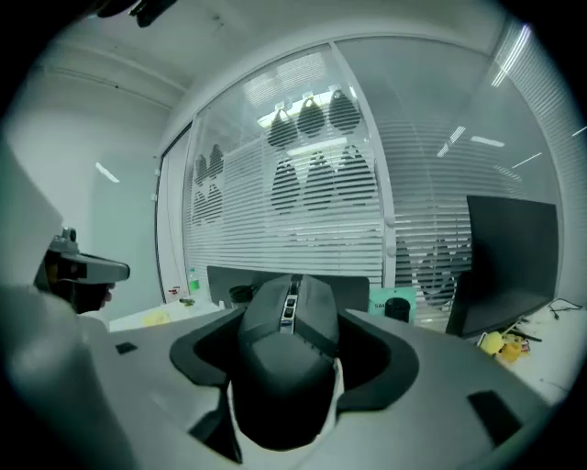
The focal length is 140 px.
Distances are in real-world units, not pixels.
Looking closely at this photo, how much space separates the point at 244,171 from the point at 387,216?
0.702 meters

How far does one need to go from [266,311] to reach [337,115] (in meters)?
0.744

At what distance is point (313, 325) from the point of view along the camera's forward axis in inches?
3.00

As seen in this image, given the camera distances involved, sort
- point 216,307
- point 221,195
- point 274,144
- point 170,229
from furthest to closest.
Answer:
point 170,229, point 221,195, point 216,307, point 274,144

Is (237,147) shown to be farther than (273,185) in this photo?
Yes

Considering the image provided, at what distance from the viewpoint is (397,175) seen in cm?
39.1

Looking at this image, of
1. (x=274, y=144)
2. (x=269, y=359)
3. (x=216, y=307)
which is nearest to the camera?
(x=269, y=359)

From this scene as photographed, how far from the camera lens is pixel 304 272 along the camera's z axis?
1.772 feet

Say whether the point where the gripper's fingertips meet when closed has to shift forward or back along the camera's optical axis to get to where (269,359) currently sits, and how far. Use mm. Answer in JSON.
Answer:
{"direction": "back", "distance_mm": 46}

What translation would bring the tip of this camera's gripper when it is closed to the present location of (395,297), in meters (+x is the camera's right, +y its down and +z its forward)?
(0.290, 0.113, 0.215)

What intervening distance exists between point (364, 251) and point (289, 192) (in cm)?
38.4

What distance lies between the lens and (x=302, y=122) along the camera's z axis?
0.548 meters

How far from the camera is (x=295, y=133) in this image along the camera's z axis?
1.858ft

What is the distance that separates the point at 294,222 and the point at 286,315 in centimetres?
49.7

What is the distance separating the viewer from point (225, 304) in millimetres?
654

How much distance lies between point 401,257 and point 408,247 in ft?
0.140

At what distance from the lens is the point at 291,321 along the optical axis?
8.2 cm

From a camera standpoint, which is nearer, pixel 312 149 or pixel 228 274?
pixel 312 149

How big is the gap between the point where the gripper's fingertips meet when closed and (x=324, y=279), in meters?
0.363

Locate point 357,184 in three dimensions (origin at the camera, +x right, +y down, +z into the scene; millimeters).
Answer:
(230, -197, 466)

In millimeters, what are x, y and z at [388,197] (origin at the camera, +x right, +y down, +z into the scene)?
(299, -131, 385)

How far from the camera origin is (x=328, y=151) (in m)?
0.508

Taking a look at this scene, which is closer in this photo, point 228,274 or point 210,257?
point 228,274

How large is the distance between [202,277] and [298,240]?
0.745m

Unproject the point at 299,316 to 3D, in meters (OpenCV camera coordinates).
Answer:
(0.003, 0.050, 0.082)

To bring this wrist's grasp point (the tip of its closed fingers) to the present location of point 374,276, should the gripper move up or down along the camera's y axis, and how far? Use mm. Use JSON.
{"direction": "down", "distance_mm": 78}

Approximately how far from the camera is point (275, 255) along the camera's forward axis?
0.598m
